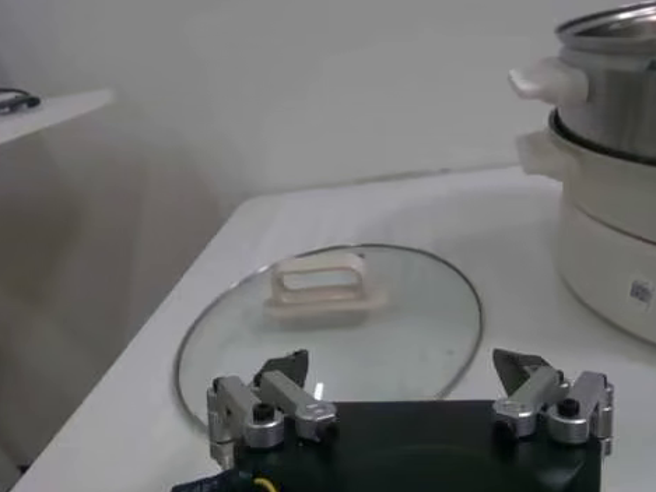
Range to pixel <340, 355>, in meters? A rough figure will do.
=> I'd say 0.40 meters.
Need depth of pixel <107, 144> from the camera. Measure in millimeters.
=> 798 millimeters or so.
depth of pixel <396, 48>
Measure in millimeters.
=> About 644 millimeters from the camera.
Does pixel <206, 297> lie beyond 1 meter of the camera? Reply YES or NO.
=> NO
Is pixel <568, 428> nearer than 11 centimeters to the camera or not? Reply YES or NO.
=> NO
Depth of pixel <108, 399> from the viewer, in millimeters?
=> About 415 millimeters from the camera.
